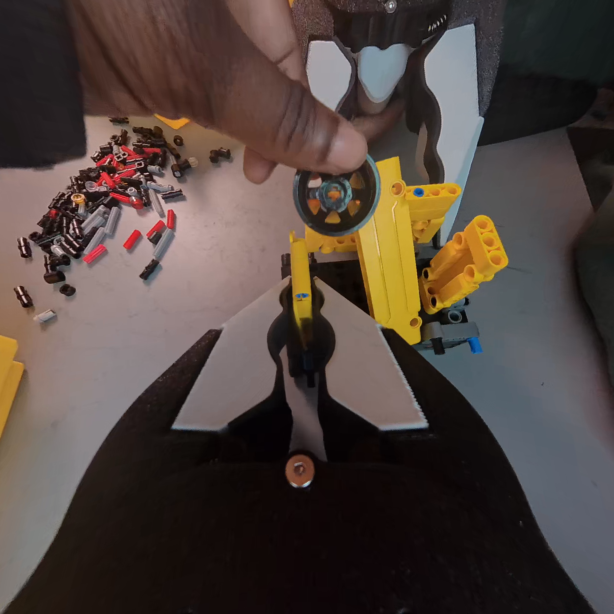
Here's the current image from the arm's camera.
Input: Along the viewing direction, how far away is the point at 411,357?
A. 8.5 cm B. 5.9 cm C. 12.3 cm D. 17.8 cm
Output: A
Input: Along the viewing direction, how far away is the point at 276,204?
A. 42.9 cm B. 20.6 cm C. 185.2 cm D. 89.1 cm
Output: B
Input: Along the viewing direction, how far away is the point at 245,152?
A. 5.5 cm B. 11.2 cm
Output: B
